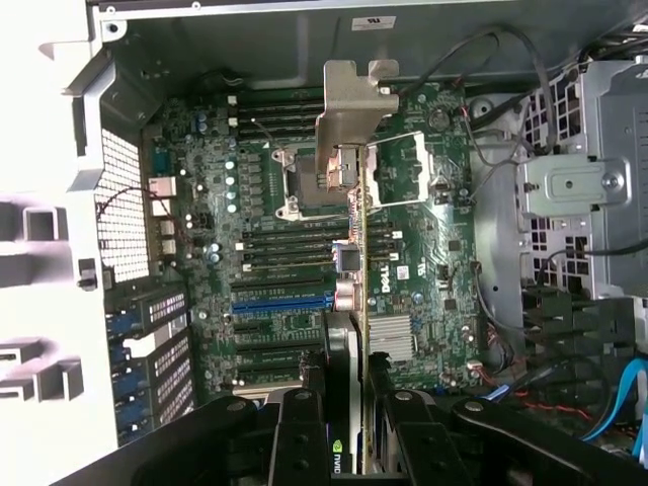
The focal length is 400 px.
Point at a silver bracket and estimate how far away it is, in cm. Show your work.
Position in the image: (557, 184)
Edge pixels: (518, 187), (628, 182)
Size in pixels = √((628 − 518)² + (187 − 182)²) = 110 px
Actual size ≈ 9.3 cm
Depth = focal length × actual size ÷ size in pixels = 400 × 9.3 ÷ 110 = 33.8 cm
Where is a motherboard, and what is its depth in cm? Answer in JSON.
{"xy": [255, 237], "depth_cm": 38.4}
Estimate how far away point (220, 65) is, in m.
0.33
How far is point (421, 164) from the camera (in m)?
0.34
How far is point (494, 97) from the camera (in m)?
0.41
